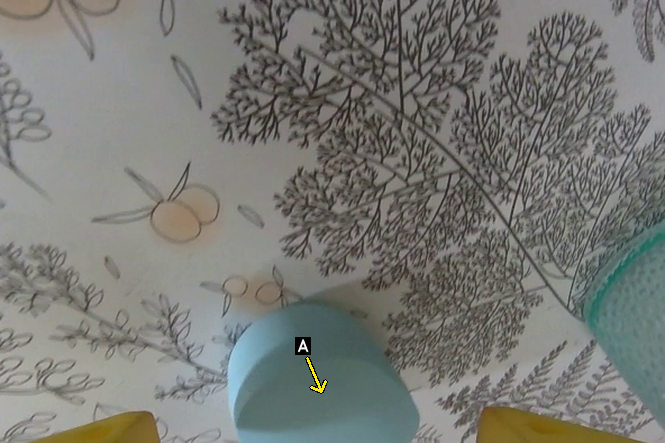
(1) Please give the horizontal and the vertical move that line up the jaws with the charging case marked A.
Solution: 0.1 cm right; 0.2 cm up.
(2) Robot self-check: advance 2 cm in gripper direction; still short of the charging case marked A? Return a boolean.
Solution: False
